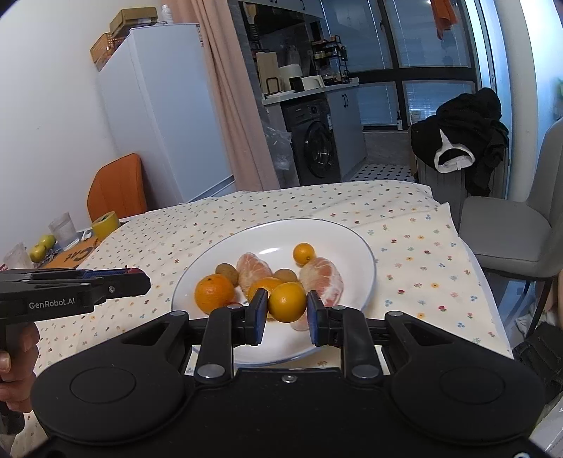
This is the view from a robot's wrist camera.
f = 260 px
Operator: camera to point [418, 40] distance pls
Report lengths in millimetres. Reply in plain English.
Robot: The z-distance from the camera to point [418, 40] is 1761 millimetres.
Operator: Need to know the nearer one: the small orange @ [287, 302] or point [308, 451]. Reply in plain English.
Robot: In this photo, of the small orange @ [287, 302] and point [308, 451], the one closer to the camera is point [308, 451].
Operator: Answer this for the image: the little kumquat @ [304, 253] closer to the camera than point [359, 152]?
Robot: Yep.
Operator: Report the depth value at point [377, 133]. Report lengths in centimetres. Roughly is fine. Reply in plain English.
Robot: The distance from the camera to point [377, 133] is 248 centimetres.
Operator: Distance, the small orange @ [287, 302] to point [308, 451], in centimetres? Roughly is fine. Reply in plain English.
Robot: A straight line from the small orange @ [287, 302] to point [308, 451] would be 10 centimetres long.
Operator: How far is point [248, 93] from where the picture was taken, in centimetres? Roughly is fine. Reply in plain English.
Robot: Measured from the camera, point [248, 93] is 120 centimetres away.
